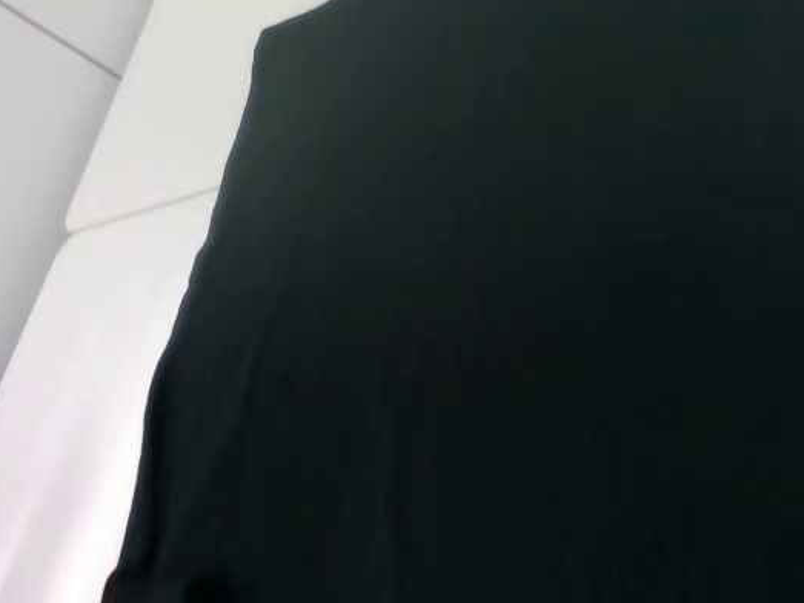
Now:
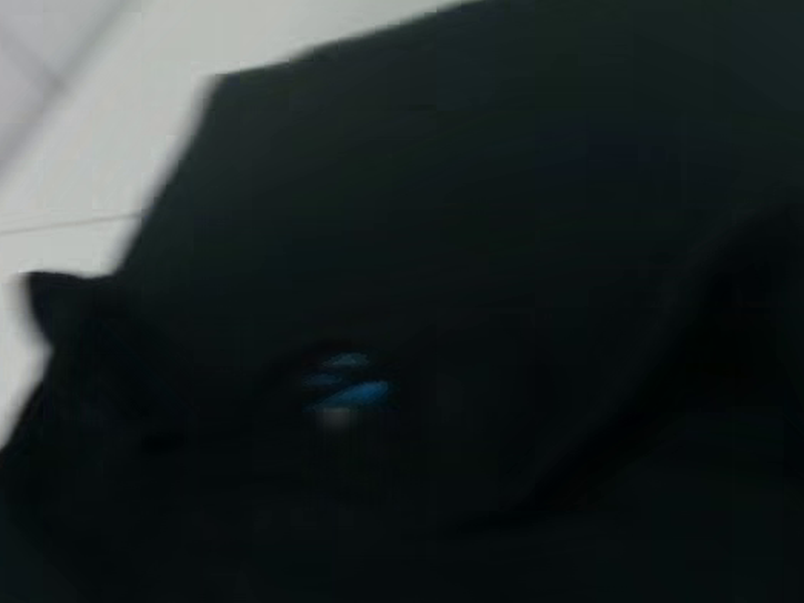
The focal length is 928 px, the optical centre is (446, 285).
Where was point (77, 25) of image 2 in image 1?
[137, 2]
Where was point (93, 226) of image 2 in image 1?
[188, 203]
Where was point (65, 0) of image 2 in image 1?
out of view
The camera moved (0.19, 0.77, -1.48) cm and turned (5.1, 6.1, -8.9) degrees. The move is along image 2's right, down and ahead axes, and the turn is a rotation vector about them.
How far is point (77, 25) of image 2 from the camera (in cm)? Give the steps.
Match in image 1: (137, 2)
Lens distortion: small
With the camera's turn undone = (137, 2) rotated by (-5.1, -6.1, 8.9) degrees = (75, 28)
Disparity in y = 28 − 25 = 3 px, too small to triangulate
Estimated depth ≈ 96.5 cm
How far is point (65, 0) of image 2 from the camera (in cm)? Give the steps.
Match in image 1: out of view, so can't triangulate
Estimated depth ≈ 95.4 cm
